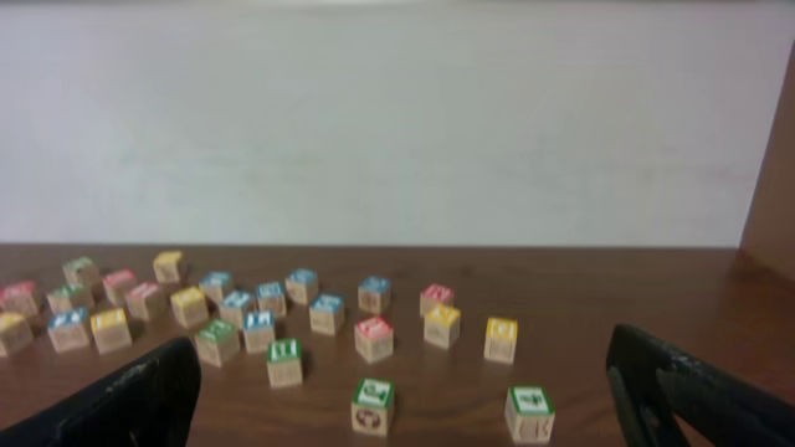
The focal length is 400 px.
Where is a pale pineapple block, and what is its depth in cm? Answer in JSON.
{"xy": [442, 318], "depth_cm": 43.1}
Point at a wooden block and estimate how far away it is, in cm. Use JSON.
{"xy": [374, 335], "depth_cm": 40.5}
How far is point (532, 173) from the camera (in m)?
0.62
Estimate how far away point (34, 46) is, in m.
0.56
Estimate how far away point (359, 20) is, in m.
0.54
